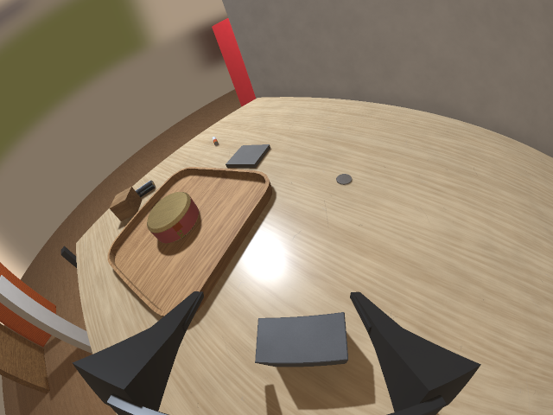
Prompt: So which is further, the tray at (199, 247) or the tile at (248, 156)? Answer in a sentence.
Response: Between the tray at (199, 247) and the tile at (248, 156), the object deeper in the scene is the tile.

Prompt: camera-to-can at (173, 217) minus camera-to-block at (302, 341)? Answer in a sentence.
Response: The front-to-back separation from the block at (302, 341) back to the can at (173, 217) is 0.160 meters.

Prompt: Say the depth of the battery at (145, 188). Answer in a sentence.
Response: From the lens, the battery at (145, 188) is about 0.432 meters away.

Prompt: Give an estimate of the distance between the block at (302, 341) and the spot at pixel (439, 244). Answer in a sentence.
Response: The real-world distance between the block at (302, 341) and the spot at pixel (439, 244) is approximately 0.182 meters.

